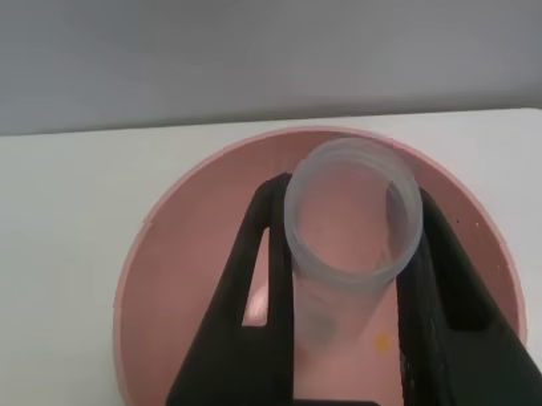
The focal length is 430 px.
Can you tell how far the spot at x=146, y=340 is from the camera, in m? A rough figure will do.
About 0.17 meters.
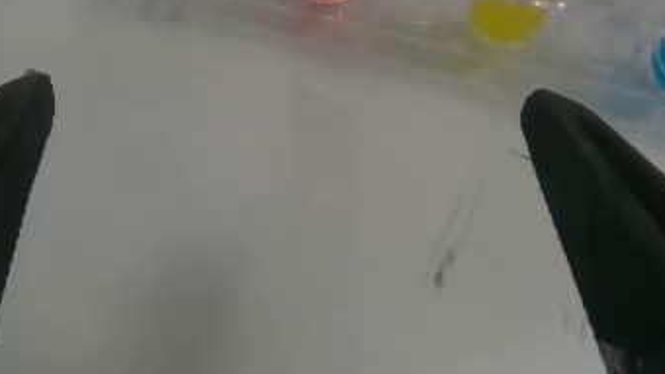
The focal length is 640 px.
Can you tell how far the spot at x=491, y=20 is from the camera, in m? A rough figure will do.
About 0.25 meters.
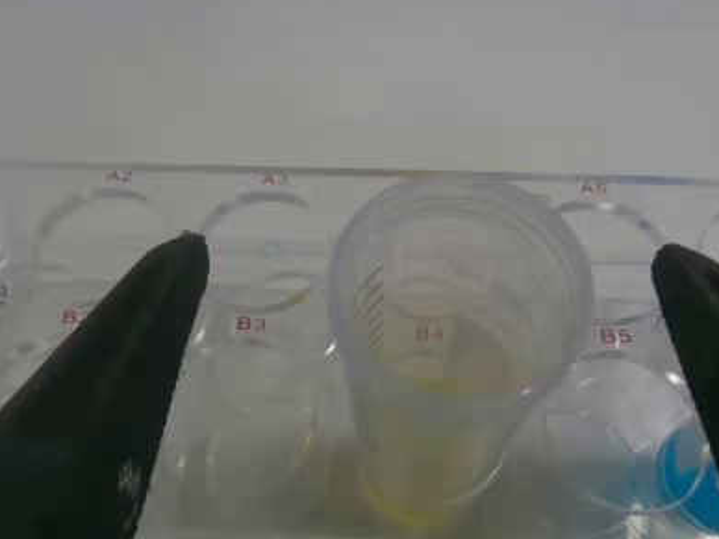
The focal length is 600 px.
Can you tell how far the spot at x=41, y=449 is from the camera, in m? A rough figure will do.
About 0.07 meters.
